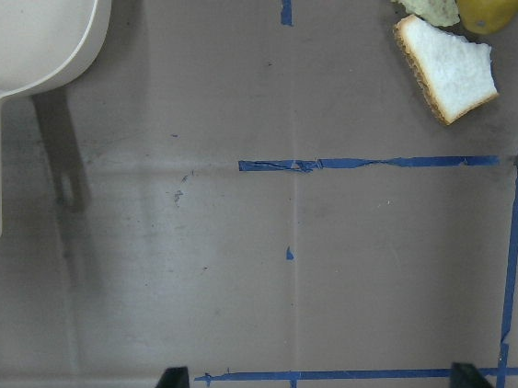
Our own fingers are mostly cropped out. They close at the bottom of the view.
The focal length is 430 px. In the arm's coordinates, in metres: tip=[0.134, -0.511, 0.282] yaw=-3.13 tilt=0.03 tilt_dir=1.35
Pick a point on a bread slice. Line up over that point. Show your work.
Bread slice: pixel (450, 64)
Going straight down, the gripper lands at: (299, 235)
Offset right in the picture ≈ 0.147 m
Offset up in the picture ≈ 0.165 m
Picture right, in the arm's axes = (cos(yaw), sin(yaw)) = (cos(-3.13), sin(-3.13)) = (-1.000, -0.012)
Picture up, in the arm's axes = (-sin(yaw), cos(yaw)) = (0.012, -1.000)
Move = offset right × picture right + offset up × picture up = 0.147 × (-1.000, -0.012) + 0.165 × (0.012, -1.000) = (-0.145, -0.167) m
New position = tip + move = (0.134, -0.511) + (-0.145, -0.167) = (-0.011, -0.678) m
Length of the move = √((-0.145)² + (-0.167)²) = 0.221 m
Lined up before moving (within 0.02 m)? 0.221 ≥ 0.02, so no
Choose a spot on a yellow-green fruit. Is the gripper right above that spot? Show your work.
Yellow-green fruit: pixel (482, 16)
Going straight down, the gripper lands at: (299, 235)
Offset right in the picture ≈ 0.161 m
Offset up in the picture ≈ 0.199 m
Picture right, in the arm's axes = (cos(yaw), sin(yaw)) = (cos(-3.13), sin(-3.13)) = (-1.000, -0.012)
Picture up, in the arm's axes = (-sin(yaw), cos(yaw)) = (0.012, -1.000)
Move = offset right × picture right + offset up × picture up = 0.161 × (-1.000, -0.012) + 0.199 × (0.012, -1.000) = (-0.159, -0.201) m
New position = tip + move = (0.134, -0.511) + (-0.159, -0.201) = (-0.025, -0.712) m
Length of the move = √((-0.159)² + (-0.201)²) = 0.256 m
Lined up (within 0.02 m)? 0.256 ≥ 0.02, so no
